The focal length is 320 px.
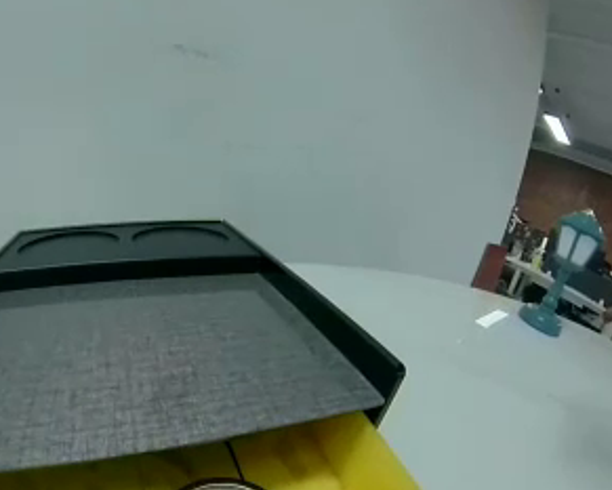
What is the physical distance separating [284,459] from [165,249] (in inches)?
6.58

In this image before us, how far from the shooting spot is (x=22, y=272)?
0.491 feet

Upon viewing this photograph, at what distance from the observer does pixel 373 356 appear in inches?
5.41

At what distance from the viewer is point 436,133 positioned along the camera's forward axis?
3.437ft

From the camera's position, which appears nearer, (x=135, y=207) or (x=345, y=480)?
(x=345, y=480)

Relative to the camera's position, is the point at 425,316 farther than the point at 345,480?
Yes

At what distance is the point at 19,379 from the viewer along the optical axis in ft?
0.282

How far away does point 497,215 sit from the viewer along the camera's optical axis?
1.666m

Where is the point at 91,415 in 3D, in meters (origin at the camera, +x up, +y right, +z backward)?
(-0.057, -0.075, -0.083)

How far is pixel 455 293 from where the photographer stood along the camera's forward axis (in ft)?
1.729

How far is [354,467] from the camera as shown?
0.125 m

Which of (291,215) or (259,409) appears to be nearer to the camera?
(259,409)

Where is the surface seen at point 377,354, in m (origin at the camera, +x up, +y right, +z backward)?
(-0.046, 0.033, -0.135)

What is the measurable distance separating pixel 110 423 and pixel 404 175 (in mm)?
1020

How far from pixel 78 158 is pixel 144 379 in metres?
0.467

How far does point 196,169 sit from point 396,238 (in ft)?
2.315

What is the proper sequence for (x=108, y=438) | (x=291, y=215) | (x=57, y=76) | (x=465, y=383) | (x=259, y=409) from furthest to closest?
(x=291, y=215) > (x=57, y=76) > (x=465, y=383) > (x=259, y=409) > (x=108, y=438)

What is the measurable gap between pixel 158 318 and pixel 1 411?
0.091 metres

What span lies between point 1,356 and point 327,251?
2.603 feet

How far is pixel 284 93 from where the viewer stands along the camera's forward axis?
0.650 metres

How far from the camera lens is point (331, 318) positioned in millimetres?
166

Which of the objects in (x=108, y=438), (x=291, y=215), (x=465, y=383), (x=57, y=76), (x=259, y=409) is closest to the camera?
(x=108, y=438)

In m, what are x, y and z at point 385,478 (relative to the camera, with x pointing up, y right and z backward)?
(-0.093, 0.039, -0.110)
